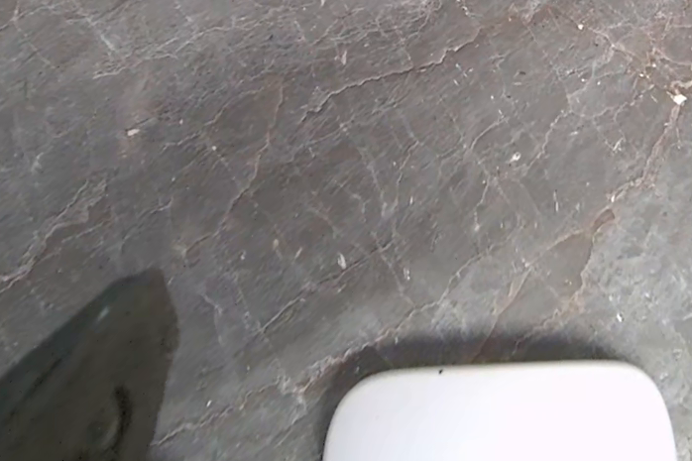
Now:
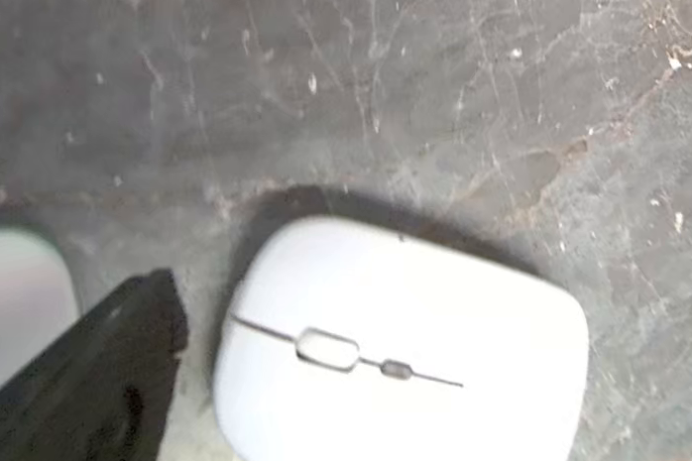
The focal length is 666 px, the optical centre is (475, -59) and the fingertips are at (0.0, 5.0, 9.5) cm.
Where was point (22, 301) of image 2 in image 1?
out of view
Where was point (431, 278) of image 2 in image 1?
[481, 397]
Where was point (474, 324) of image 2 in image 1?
[534, 426]
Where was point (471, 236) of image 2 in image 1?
[524, 341]
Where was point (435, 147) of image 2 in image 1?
[466, 272]
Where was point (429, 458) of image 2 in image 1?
out of view
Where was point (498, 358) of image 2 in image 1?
[566, 450]
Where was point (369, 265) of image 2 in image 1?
[420, 404]
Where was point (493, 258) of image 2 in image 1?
[541, 358]
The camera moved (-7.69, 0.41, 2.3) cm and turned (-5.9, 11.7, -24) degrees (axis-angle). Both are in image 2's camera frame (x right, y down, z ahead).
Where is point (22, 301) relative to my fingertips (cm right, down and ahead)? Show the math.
Match in image 1: out of view, so can't triangulate
Depth ~ 14.7 cm
Right of the camera ~ -10.0 cm
Down from the camera ~ 7.5 cm
Offset = (right, down, depth) - fingertips = (-10.0, 7.5, 14.7) - (0.0, 5.0, 9.5) = (-10.0, 2.5, 5.2) cm
Between the fingers? no
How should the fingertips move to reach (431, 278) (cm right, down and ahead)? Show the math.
Match in image 1: (481, 397)
Lens distortion: small
With the camera's turn undone = (481, 397) rotated by (5.9, -11.7, 24) degrees = (180, 259)
Disparity in x = 180 - 431 = -251 px
Pixels from centre = 180 - 475 = -295 px
Depth = (focal length * move right - pixels from centre * move ahead) / disparity = (666 * (-7.69) - (-295) * 2.3) / (-251) = (-5121.54 - (-678.5)) / (-251) = -4443.04 / (-251) = 17.7 cm
Right of the camera ~ -1.2 cm
Down from the camera ~ 8.4 cm
Offset = (right, down, depth) - fingertips = (-1.2, 8.4, 17.7) - (0.0, 5.0, 9.5) = (-1.2, 3.4, 8.2) cm
Between the fingers? no
